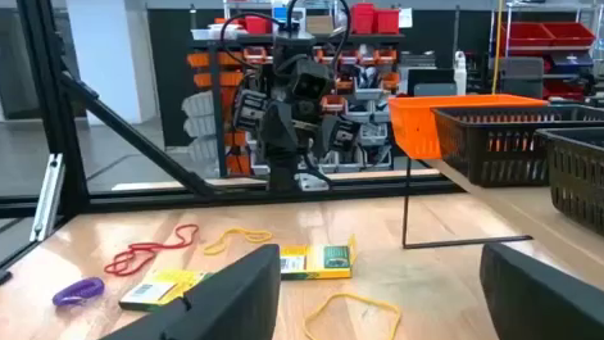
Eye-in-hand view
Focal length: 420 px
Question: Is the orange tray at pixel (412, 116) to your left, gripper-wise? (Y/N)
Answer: N.

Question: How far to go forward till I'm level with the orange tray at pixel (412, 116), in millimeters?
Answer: 340 millimeters.

